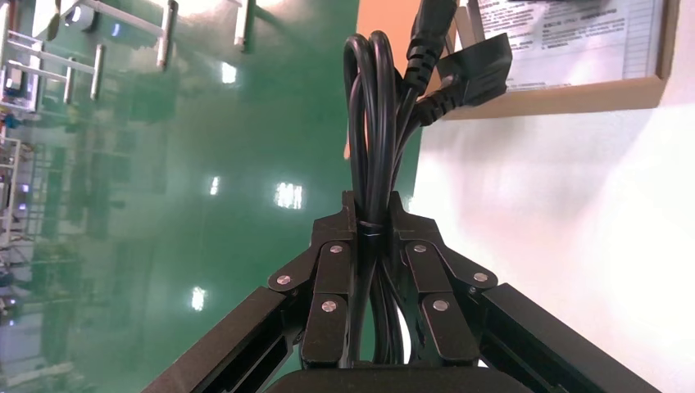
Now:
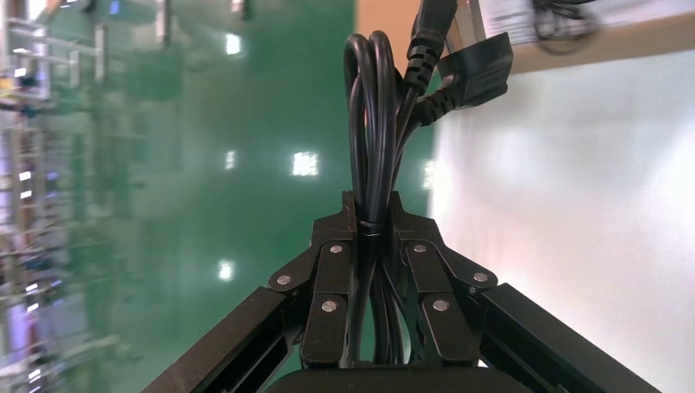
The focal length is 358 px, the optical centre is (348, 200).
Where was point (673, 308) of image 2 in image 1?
[606, 308]
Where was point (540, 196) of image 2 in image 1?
[502, 213]
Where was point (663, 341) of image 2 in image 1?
[598, 337]
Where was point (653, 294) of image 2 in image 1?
[591, 297]
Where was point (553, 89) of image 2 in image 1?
[514, 125]
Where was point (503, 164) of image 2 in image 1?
[473, 185]
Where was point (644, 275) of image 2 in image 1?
[584, 281]
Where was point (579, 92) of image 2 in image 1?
[534, 129]
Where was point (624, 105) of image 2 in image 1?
[568, 140]
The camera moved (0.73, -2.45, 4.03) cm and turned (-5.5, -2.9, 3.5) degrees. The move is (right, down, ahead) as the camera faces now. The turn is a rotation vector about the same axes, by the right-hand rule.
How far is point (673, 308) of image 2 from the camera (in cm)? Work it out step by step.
Same point in image 1: (606, 308)
Lens distortion: small
Corrected for the turn = (606, 308) rotated by (5.5, 2.9, -3.5) degrees = (634, 258)
Shift in y = 258 - 308 = -50 px
Pixels from centre = 258 - 200 = 58 px
Depth = (focal length * move down - pixels from centre * move ahead) / shift = (358 * (-2.45) - 58 * 4.03) / (-50) = (-877.1 - 233.74) / (-50) = -1110.84 / (-50) = 22.2 cm
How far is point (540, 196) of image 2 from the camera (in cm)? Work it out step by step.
Same point in image 1: (502, 213)
Lens distortion: small
Corrected for the turn = (502, 213) rotated by (5.5, 2.9, -3.5) degrees = (524, 168)
Shift in y = 168 - 196 = -28 px
Pixels from centre = 168 - 200 = -32 px
Depth = (focal length * move down - pixels from centre * move ahead) / shift = (358 * (-2.45) - (-32) * 4.03) / (-28) = (-877.1 - (-128.96)) / (-28) = -748.14 / (-28) = 26.7 cm
